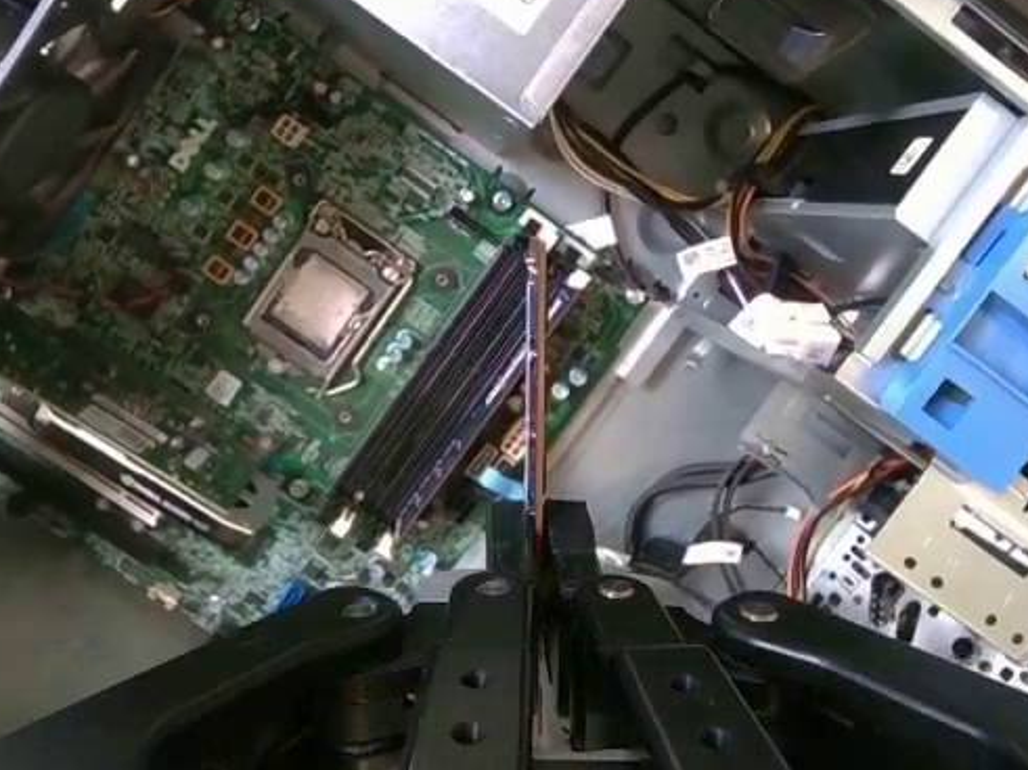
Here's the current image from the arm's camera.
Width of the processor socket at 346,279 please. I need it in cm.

4.9 centimetres.

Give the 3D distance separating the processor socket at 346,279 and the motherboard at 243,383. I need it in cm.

6.6 centimetres.

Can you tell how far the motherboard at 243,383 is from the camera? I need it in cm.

36.6 centimetres.

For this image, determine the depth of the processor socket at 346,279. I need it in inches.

14.1 inches.

